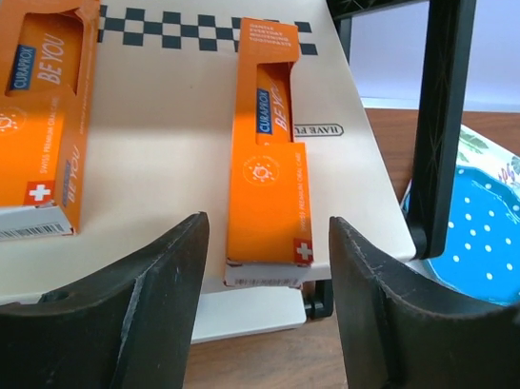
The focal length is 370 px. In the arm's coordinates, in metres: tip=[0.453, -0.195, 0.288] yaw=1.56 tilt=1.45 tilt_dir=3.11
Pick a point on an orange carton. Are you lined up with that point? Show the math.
Orange carton: pixel (35, 79)
Spot straight below the gripper: (265, 230)
Offset right in the picture ≈ -0.113 m
Offset up in the picture ≈ 0.069 m
Picture right, in the arm's axes = (cos(yaw), sin(yaw)) = (cos(1.56), sin(1.56)) = (0.011, 1.000)
Picture up, in the arm's axes = (-sin(yaw), cos(yaw)) = (-1.000, 0.011)
Move = offset right * picture right + offset up * picture up = -0.113 * (0.011, 1.000) + 0.069 * (-1.000, 0.011) = (-0.070, -0.112) m
Target = tip + move = (0.453, -0.195) + (-0.070, -0.112) = (0.383, -0.307) m
Distance to move = sqrt((-0.070)^2 + (-0.112)^2) = 0.132 m
Lined up (within 0.02 m)? 0.132 >= 0.02, so no
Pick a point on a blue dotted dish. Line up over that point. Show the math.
Blue dotted dish: pixel (494, 260)
Spot straight below the gripper: (265, 230)
Offset right in the picture ≈ 0.334 m
Offset up in the picture ≈ 0.102 m (as if seen from straight overhead; perspective puts the point's pixel below the landing spot)
Picture right, in the arm's axes = (cos(yaw), sin(yaw)) = (cos(1.56), sin(1.56)) = (0.011, 1.000)
Picture up, in the arm's axes = (-sin(yaw), cos(yaw)) = (-1.000, 0.011)
Move = offset right * picture right + offset up * picture up = 0.334 * (0.011, 1.000) + 0.102 * (-1.000, 0.011) = (-0.098, 0.335) m
Target = tip + move = (0.453, -0.195) + (-0.098, 0.335) = (0.355, 0.140) m
Distance to move = sqrt((-0.098)^2 + 0.335^2) = 0.349 m
Lined up to begin with (within 0.02 m)? 0.349 >= 0.02, so no
